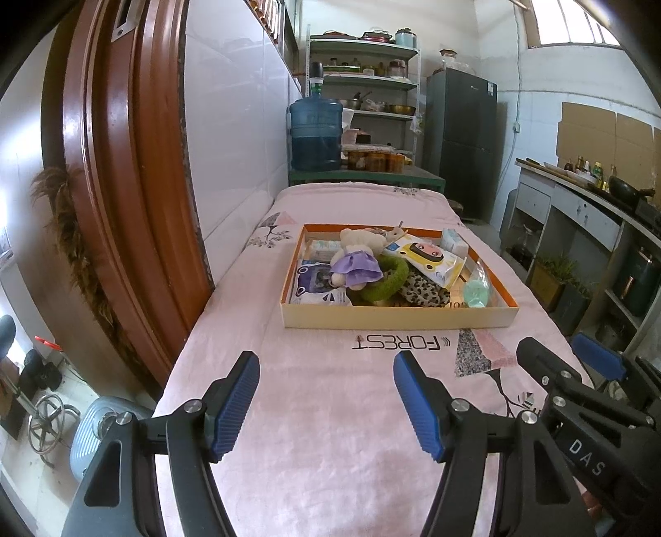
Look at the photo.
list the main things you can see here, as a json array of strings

["shallow box of assorted items", "plush toy in a purple outfit", "pink tablecloth", "blue water jug", "metal shelf with jars and pots", "dark fridge", "kitchen counter", "blue fan", "black gripper jaws with blue pads"]

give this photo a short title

box of odds and ends on a kitchen table

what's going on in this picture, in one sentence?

black gripper jaws with blue pads reach over a pink-covered table toward a shallow box holding a plush toy and other small items, with a kitchen behind it.

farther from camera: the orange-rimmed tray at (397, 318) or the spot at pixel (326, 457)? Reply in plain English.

The orange-rimmed tray at (397, 318) is more distant.

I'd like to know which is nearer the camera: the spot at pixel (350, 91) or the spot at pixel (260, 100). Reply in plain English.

The spot at pixel (260, 100) is closer.

